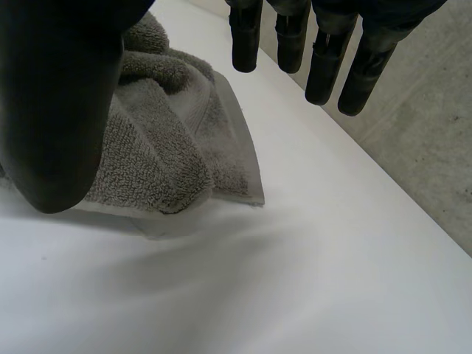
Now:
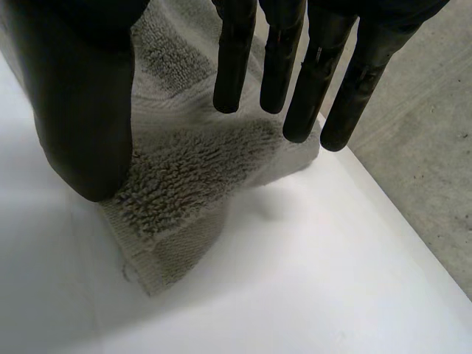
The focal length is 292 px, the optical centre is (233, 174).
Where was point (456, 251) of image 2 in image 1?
[461, 222]
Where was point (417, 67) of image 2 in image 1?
[406, 61]
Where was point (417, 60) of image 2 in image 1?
[405, 54]
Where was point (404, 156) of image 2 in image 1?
[404, 143]
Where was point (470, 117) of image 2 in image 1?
[458, 101]
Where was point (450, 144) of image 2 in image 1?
[444, 127]
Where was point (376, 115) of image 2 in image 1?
[375, 108]
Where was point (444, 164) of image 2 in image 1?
[440, 146]
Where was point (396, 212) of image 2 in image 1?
[401, 194]
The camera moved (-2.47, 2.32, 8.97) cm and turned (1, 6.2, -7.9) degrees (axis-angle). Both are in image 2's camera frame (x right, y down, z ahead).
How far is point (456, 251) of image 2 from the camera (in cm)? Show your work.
Match in image 1: (461, 222)
Lens distortion: small
With the camera's turn undone = (461, 222) rotated by (-1, -6.2, 7.9) degrees = (407, 250)
Parallax in x = 407 - 456 = -49 px
Pixels from centre = 407 - 233 = 174 px
Depth = (focal length * move right - pixels from centre * move ahead) / parallax = (292 * (-2.47) - 174 * 8.97) / (-49) = (-721.24 - 1560.78) / (-49) = -2282.02 / (-49) = 46.6 cm
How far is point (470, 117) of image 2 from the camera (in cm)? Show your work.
Match in image 1: (458, 101)
Lens distortion: small
With the camera's turn undone = (458, 101) rotated by (-1, -6.2, 7.9) degrees = (418, 139)
Parallax in x = 418 - 470 = -52 px
Pixels from centre = 418 - 233 = 185 px
Depth = (focal length * move right - pixels from centre * move ahead) / parallax = (292 * (-2.47) - 185 * 8.97) / (-52) = (-721.24 - 1659.45) / (-52) = -2380.69 / (-52) = 45.8 cm
